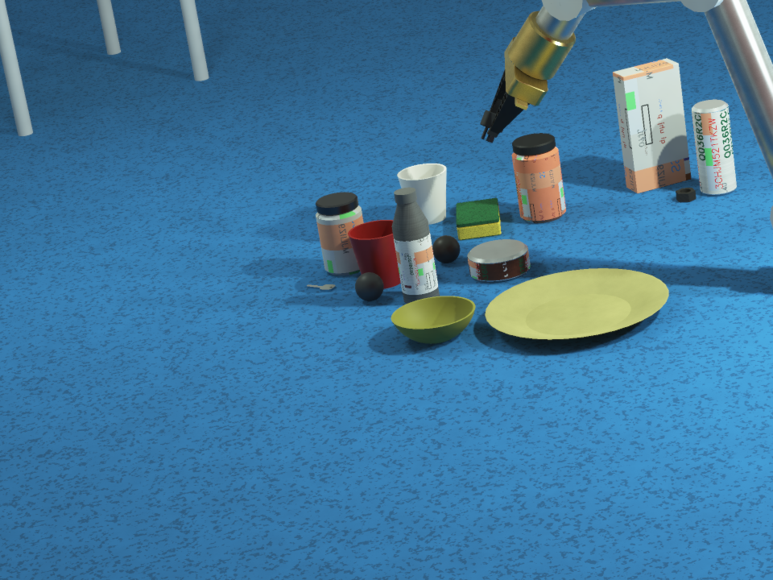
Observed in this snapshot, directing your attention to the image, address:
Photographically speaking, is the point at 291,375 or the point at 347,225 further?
the point at 347,225

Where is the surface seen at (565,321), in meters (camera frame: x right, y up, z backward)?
(0.233, -0.040, -2.991)

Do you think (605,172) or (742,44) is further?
(605,172)

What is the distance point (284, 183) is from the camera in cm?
374.5

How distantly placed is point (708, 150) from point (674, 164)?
0.107 meters

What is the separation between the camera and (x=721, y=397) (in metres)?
2.704

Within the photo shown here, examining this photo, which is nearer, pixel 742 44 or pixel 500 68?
pixel 742 44

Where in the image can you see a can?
[713,147]

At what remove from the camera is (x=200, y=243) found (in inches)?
138.74

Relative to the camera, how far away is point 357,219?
3.269 meters

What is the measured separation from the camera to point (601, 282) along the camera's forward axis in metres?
3.080

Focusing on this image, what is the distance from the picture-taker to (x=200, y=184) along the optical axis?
3811 millimetres

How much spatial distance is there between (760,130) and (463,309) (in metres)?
0.452

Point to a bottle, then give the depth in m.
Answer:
[413, 248], 3.108 m

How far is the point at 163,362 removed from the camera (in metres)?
3.084

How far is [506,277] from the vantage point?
3.164m

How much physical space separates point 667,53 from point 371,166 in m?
0.675

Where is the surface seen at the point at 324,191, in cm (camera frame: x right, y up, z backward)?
(-9.9, 15.8, -367.3)

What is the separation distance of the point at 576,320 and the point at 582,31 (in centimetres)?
146.2
